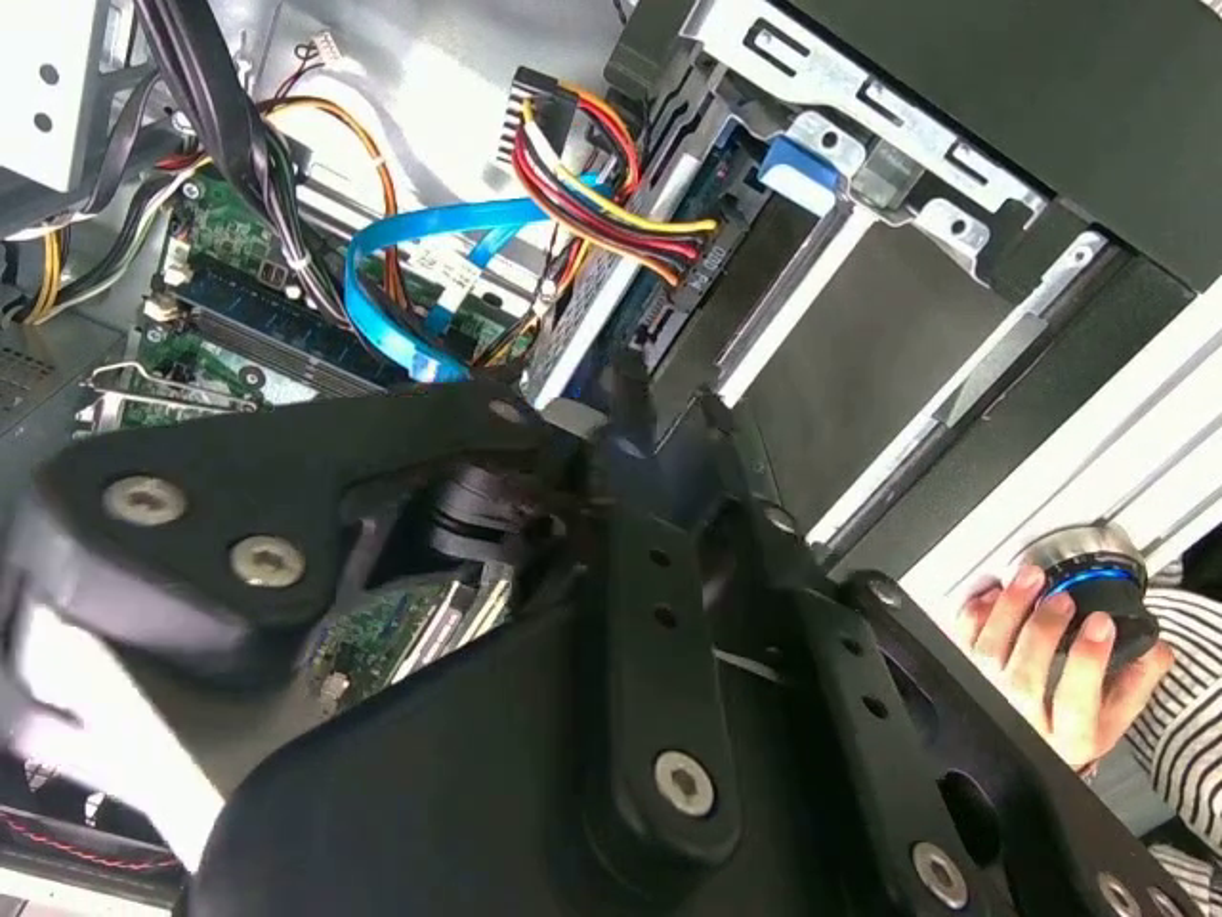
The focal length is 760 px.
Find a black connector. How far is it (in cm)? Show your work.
Position in the image: (554, 100)
Edge pixels: (507, 113), (570, 127)
Size in the image = sqrt((570 - 507)^2 + (127 - 113)^2) = 65 px
True size ≈ 1.5 cm
Depth = focal length * true size / size in the image = 760 * 1.5 / 65 = 17.5 cm
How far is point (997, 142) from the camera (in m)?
0.141
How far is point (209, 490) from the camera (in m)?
0.072
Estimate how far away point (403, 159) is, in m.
0.307
